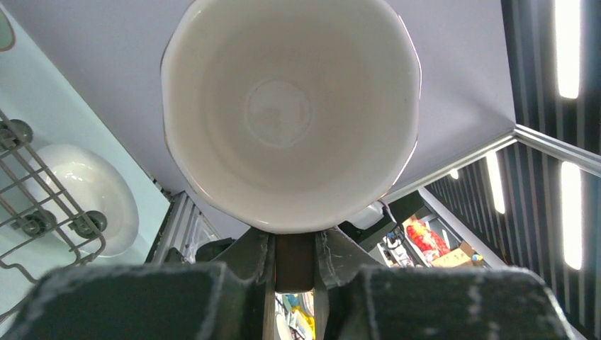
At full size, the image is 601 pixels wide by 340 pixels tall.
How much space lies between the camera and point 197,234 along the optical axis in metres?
0.77

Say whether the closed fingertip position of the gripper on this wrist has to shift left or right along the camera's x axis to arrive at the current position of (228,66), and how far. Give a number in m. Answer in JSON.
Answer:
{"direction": "left", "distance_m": 0.023}

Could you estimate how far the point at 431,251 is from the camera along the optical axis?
3124mm

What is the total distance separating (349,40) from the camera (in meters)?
0.10

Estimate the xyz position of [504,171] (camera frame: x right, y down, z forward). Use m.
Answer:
(1.751, 0.000, 2.627)

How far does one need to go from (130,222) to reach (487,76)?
2.741 ft

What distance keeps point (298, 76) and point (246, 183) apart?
0.04 meters

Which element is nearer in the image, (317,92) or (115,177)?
(317,92)

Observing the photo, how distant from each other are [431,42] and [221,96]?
0.69 m

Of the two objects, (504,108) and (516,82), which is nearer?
(504,108)

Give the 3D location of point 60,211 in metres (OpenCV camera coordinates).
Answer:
(-0.318, 0.053, 0.396)

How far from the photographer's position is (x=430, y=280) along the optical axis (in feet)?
0.12

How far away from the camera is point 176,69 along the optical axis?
0.09m

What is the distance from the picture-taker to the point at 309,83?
117 millimetres

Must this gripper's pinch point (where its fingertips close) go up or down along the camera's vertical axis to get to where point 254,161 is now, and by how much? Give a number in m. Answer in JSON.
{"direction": "up", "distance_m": 0.021}

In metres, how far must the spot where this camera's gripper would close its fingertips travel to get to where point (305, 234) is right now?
0.04

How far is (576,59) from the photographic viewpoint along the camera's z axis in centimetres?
166.5

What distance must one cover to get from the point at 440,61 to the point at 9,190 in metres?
0.79

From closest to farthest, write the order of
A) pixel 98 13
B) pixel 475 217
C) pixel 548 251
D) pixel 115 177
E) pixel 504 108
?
1. pixel 115 177
2. pixel 98 13
3. pixel 504 108
4. pixel 548 251
5. pixel 475 217

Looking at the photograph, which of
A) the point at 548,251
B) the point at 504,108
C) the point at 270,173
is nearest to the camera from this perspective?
the point at 270,173

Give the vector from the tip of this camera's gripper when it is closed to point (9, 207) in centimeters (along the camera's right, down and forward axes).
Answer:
(-32.1, 2.2, 18.3)

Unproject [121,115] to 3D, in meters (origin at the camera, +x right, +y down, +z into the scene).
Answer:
(-0.418, -0.129, 0.696)

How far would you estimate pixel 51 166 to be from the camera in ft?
1.38

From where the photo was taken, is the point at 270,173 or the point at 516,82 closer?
the point at 270,173

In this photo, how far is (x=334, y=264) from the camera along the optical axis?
81 millimetres

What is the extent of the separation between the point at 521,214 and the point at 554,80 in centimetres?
125.4

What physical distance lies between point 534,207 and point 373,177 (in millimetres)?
2979
